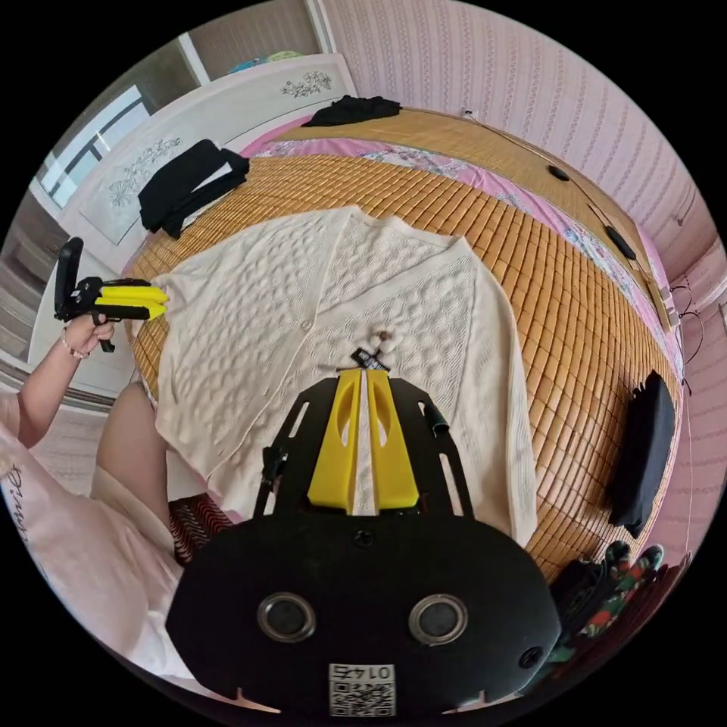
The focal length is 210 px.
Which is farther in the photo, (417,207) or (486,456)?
(417,207)

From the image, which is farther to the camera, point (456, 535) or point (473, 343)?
point (473, 343)

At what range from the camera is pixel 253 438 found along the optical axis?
0.810 feet

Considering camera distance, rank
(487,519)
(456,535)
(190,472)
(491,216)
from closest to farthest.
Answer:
(456,535), (487,519), (190,472), (491,216)

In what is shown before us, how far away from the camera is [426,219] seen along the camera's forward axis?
32.6cm

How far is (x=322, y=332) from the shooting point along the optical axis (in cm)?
28.1

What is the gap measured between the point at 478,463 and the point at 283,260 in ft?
1.383

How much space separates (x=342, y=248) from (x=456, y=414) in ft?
1.023

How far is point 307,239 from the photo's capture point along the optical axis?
33.3 centimetres

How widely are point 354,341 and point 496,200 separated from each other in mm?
486

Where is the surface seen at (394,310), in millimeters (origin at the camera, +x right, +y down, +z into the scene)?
(40, -85, 282)

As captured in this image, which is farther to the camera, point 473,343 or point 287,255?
point 287,255

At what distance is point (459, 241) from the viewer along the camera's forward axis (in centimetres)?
29.1

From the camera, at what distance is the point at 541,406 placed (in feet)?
0.764

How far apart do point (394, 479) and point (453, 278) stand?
1.003 ft

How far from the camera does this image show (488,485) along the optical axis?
210 mm

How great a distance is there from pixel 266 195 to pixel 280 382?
1.696 ft

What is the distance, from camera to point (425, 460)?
2.71 inches

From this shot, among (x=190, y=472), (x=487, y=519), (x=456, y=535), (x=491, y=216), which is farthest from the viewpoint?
(x=491, y=216)

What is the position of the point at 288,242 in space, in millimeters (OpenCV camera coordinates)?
(-141, -238, 336)

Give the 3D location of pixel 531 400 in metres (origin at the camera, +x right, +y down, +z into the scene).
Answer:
(0.227, 0.039, 0.236)

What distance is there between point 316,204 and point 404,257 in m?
0.258

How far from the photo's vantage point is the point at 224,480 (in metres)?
0.235
